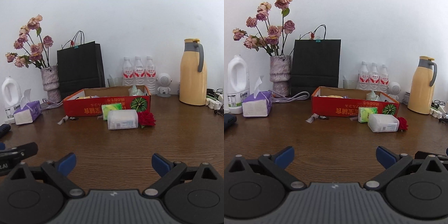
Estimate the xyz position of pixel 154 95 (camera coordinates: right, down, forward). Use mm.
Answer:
(238, -96, 701)

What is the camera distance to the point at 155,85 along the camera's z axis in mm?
687

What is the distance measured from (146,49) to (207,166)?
0.728 m

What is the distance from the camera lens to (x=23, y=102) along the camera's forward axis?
472mm

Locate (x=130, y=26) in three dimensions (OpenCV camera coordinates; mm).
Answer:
(102, -506, 625)

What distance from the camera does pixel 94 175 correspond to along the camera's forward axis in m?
0.208

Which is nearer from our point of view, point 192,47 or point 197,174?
point 197,174

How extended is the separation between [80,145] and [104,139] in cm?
6.2

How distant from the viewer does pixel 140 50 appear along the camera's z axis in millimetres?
669

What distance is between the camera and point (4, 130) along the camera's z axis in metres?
0.401

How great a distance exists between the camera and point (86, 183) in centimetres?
19.0

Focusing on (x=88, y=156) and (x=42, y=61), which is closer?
(x=88, y=156)

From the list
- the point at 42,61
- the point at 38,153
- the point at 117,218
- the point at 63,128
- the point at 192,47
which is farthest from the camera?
the point at 42,61

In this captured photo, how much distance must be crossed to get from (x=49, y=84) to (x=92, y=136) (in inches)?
21.89

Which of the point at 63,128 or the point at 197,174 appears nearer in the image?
the point at 197,174

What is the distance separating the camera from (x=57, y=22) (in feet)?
2.202

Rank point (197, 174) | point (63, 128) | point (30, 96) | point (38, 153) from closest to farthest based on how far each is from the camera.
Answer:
point (197, 174)
point (38, 153)
point (63, 128)
point (30, 96)

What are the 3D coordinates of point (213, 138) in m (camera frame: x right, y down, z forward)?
(0.271, 0.063, 0.260)

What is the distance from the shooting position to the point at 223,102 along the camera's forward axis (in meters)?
0.454

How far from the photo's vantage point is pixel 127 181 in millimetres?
188

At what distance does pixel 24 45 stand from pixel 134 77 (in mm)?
888

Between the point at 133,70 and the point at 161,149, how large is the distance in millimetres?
524

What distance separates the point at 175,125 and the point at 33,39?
3.483ft
